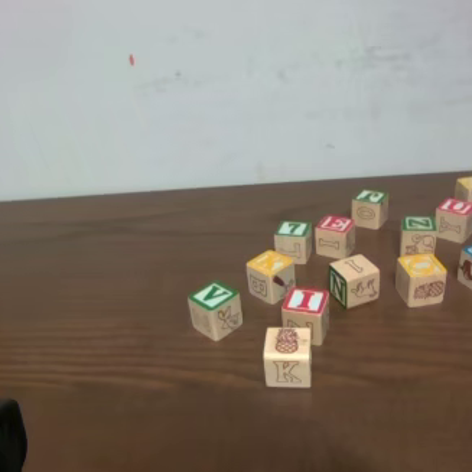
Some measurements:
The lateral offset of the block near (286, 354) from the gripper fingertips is 2.7 cm to the right.
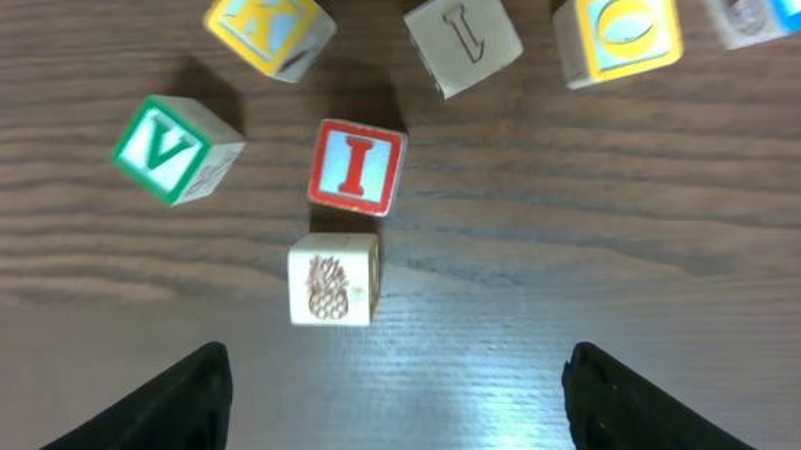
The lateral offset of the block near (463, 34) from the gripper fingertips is 2.4 cm to the right.
